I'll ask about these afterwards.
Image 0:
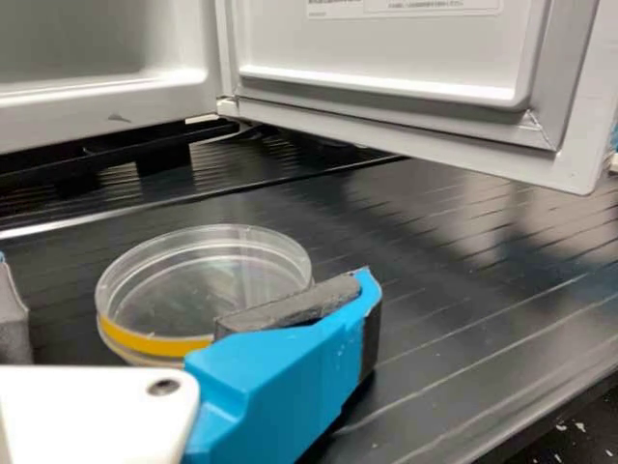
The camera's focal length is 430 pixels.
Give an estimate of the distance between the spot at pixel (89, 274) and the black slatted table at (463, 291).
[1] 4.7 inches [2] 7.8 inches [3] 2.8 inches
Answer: [2] 7.8 inches
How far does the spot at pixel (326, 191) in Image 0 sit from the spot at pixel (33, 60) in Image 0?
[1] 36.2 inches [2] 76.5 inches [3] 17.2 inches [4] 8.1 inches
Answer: [3] 17.2 inches
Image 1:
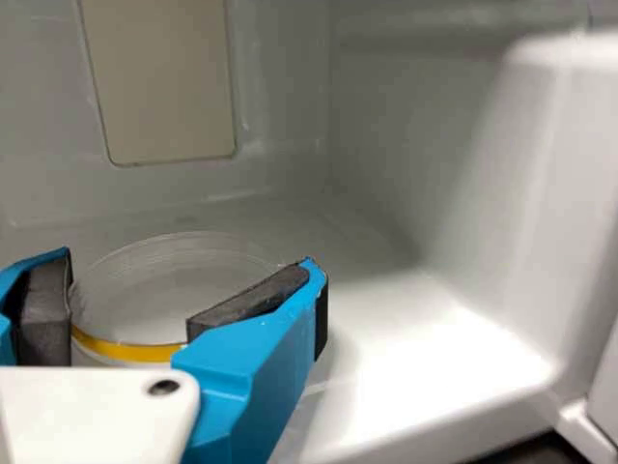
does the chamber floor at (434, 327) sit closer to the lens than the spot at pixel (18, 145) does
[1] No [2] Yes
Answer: [2] Yes
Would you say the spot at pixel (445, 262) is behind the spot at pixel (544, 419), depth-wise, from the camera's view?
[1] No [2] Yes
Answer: [2] Yes
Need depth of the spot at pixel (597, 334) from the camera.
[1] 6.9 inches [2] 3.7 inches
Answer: [1] 6.9 inches
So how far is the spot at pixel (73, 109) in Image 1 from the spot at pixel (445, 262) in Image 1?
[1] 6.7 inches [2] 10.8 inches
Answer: [2] 10.8 inches
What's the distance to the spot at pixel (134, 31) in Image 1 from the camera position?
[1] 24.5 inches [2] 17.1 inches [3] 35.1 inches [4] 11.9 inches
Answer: [4] 11.9 inches
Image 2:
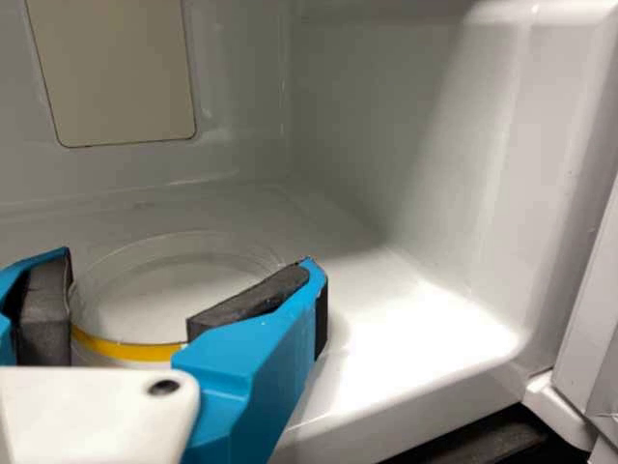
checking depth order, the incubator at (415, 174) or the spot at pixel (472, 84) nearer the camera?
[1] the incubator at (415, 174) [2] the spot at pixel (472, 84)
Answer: [2] the spot at pixel (472, 84)
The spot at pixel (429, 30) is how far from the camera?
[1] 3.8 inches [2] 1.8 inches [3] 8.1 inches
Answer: [3] 8.1 inches
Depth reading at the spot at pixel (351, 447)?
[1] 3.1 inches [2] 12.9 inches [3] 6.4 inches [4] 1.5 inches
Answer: [3] 6.4 inches
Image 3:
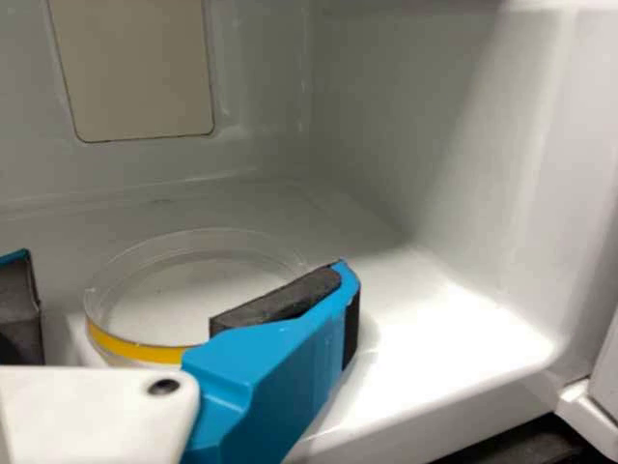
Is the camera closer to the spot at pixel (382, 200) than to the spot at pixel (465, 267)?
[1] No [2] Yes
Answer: [1] No
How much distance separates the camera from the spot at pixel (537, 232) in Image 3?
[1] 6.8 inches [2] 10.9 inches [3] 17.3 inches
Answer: [1] 6.8 inches
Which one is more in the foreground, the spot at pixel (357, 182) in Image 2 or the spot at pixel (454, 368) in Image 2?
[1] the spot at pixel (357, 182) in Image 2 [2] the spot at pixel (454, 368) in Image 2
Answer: [2] the spot at pixel (454, 368) in Image 2
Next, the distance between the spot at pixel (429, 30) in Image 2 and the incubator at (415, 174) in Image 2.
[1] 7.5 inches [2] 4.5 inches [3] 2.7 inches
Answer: [3] 2.7 inches
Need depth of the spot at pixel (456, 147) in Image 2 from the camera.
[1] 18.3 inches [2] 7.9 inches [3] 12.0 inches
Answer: [2] 7.9 inches
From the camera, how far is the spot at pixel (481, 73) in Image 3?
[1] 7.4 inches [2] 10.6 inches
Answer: [1] 7.4 inches
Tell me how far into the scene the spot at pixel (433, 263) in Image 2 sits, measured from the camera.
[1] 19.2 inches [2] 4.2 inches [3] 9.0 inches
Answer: [3] 9.0 inches
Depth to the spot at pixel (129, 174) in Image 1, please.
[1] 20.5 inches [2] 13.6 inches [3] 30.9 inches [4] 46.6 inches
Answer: [2] 13.6 inches
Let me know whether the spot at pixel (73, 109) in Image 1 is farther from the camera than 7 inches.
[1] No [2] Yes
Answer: [2] Yes
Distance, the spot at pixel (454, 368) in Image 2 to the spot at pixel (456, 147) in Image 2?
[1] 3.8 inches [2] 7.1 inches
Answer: [1] 3.8 inches
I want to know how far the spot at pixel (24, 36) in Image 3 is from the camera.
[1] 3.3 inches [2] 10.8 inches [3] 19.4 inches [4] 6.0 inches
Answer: [2] 10.8 inches
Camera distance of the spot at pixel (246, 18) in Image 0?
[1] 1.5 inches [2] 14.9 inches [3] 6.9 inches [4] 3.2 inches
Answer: [2] 14.9 inches
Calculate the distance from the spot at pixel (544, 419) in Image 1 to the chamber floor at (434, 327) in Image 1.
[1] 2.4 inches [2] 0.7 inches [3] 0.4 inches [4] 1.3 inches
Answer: [1] 2.4 inches
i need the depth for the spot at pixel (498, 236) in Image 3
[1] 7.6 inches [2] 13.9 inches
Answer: [1] 7.6 inches
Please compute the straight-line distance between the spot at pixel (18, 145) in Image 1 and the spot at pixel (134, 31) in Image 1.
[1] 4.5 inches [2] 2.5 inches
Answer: [1] 4.5 inches
